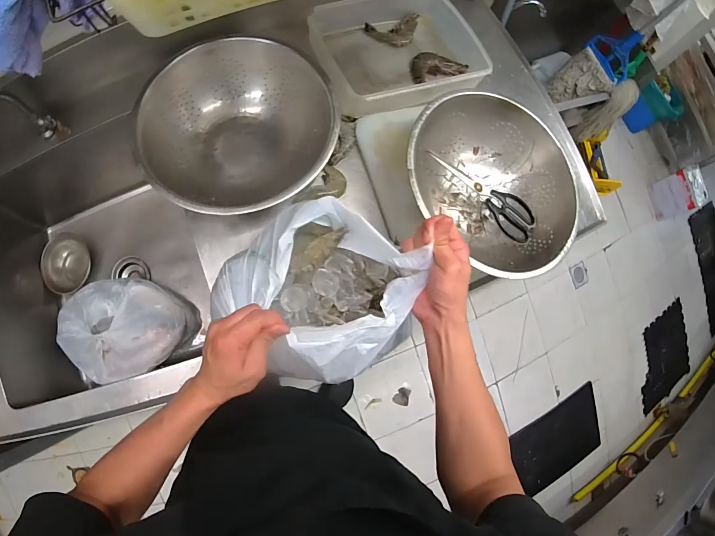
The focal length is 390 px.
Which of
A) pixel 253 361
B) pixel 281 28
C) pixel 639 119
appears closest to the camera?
pixel 253 361

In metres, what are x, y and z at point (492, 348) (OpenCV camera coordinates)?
(0.590, 0.345, 1.586)

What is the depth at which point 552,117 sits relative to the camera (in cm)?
82.8

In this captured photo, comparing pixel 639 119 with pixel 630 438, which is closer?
pixel 630 438

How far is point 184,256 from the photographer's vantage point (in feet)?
3.253

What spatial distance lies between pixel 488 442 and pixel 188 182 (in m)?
0.582

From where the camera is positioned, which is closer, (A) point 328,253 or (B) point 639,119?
(A) point 328,253

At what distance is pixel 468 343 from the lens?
1.506 feet

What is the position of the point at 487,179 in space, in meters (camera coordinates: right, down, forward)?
(0.269, -0.175, 0.749)

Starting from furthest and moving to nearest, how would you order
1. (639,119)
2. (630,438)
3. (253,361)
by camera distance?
(639,119)
(630,438)
(253,361)

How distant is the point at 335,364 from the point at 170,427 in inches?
8.27

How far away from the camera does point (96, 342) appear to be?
761 mm

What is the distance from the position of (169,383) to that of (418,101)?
2.277 feet

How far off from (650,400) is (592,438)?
1.547 feet

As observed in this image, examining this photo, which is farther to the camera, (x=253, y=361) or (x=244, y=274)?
(x=244, y=274)

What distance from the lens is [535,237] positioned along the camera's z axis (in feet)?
2.193

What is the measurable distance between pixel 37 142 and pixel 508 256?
3.196 feet

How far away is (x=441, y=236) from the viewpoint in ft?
1.458

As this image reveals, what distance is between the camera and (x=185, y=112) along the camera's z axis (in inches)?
24.27

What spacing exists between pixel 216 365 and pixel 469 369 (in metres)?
0.296

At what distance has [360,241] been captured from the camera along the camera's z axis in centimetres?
51.0

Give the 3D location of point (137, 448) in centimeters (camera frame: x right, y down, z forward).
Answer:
(-23.6, 20.7, 35.0)

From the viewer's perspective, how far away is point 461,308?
0.457 m
